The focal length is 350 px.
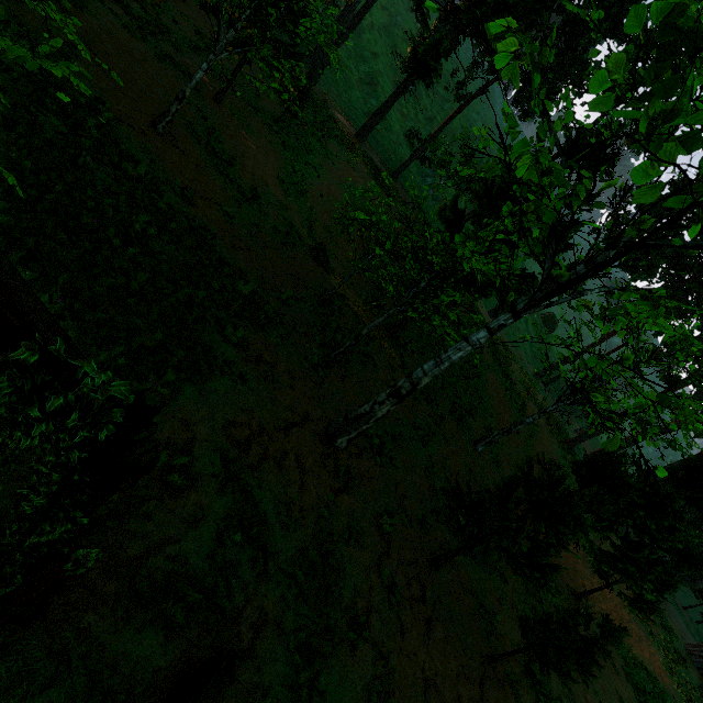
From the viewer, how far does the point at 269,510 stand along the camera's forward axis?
7.38m

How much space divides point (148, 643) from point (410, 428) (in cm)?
1088

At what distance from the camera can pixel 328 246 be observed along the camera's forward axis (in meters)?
22.7

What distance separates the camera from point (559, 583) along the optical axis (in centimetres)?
1809

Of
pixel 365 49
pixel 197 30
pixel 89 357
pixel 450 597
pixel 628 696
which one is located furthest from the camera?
pixel 365 49

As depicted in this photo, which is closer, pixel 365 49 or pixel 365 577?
pixel 365 577

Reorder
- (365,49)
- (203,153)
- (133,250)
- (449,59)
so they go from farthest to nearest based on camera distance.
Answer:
(449,59) → (365,49) → (203,153) → (133,250)

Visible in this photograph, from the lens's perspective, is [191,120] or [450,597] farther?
[191,120]

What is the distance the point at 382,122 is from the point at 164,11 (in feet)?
92.1

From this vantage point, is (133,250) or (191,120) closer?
(133,250)

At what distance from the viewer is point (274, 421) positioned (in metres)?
8.77

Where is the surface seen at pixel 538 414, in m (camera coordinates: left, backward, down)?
(-10.34, -19.41, 3.49)

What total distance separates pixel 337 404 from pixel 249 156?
14.3 metres

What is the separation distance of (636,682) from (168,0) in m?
44.6

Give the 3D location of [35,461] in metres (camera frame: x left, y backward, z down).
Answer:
(2.05, -2.28, 0.72)

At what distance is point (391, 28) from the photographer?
53219 millimetres

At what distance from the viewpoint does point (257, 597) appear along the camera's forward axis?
20.6ft

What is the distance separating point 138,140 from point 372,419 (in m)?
11.5

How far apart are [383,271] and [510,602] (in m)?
13.4

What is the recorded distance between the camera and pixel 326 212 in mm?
22562

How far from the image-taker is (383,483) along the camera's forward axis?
11.3m

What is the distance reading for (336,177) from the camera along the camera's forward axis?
23859 mm

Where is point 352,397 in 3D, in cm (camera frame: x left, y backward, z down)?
(-2, -1262, 164)
